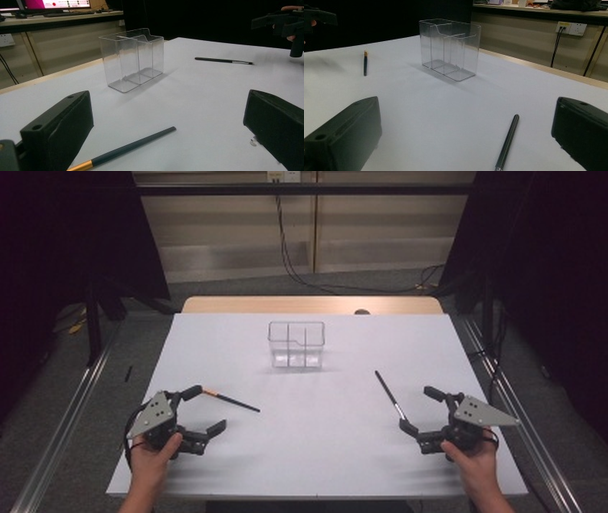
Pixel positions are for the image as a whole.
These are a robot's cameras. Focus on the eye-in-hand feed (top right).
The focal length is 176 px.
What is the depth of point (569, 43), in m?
1.227
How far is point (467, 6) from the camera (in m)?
1.291
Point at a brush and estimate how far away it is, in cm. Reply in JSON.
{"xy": [505, 150], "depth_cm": 18.8}
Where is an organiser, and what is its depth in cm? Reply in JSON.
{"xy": [451, 48], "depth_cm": 32.3}
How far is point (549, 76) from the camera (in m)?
0.375
